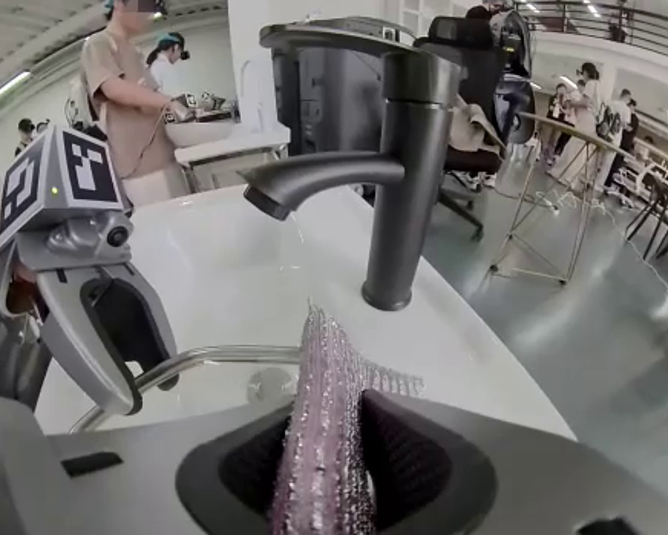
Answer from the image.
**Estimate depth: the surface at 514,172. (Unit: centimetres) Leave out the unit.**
208.6

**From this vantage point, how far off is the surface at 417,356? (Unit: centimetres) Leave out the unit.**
15.9

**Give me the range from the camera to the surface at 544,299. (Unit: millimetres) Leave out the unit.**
793

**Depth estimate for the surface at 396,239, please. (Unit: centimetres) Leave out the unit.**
15.1

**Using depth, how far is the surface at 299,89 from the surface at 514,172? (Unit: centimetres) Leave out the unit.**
237.9

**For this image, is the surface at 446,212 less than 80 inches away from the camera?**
Yes

